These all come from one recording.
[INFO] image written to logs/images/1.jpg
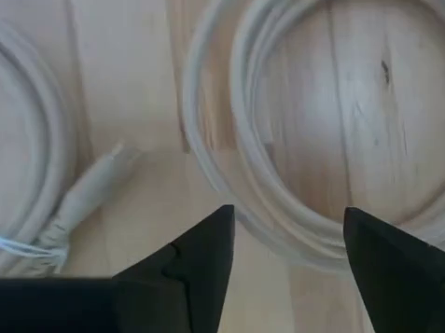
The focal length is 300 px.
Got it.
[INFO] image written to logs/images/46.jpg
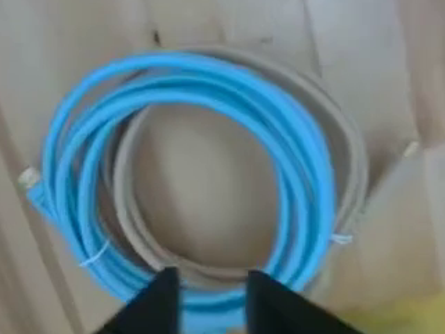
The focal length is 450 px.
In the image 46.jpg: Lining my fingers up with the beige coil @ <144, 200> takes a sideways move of 0.03 m to the left.
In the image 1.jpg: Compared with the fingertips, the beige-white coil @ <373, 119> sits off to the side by 0.04 m to the right.
